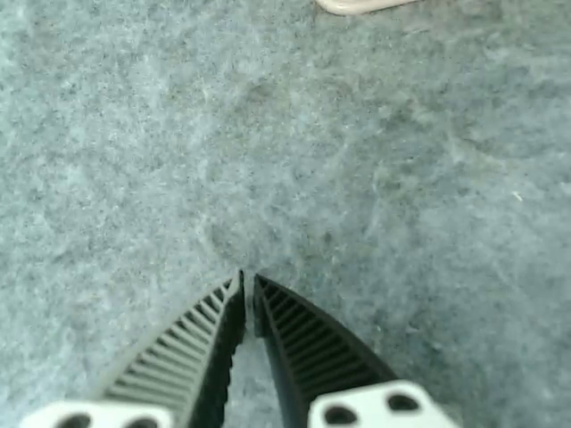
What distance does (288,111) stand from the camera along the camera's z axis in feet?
0.496

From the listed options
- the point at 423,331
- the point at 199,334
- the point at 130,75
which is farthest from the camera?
the point at 130,75

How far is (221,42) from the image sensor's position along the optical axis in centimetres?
16.1

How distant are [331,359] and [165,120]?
109 millimetres

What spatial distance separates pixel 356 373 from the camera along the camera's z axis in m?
0.083

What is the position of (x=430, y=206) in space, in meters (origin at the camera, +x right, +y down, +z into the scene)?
(0.052, -0.001, 0.139)

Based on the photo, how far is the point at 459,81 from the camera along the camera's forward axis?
0.148 meters

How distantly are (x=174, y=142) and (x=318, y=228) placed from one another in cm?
6.3

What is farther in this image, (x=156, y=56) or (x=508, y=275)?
(x=156, y=56)

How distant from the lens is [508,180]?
0.138 meters

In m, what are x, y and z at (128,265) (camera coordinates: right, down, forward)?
(-0.052, 0.020, 0.144)

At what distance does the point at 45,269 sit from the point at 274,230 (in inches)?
3.27

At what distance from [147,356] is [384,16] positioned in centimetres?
14.4

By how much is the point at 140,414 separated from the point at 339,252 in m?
0.085

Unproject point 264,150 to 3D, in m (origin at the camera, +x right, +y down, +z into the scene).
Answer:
(-0.005, -0.022, 0.149)

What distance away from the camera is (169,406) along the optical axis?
76 millimetres

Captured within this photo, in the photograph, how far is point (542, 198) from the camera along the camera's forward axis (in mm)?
136

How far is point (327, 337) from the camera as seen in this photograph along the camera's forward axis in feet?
0.311

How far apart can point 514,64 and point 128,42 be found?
0.148 metres

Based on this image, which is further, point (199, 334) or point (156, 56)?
point (156, 56)

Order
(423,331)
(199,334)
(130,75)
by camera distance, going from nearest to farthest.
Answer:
(199,334) → (423,331) → (130,75)

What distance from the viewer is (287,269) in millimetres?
139
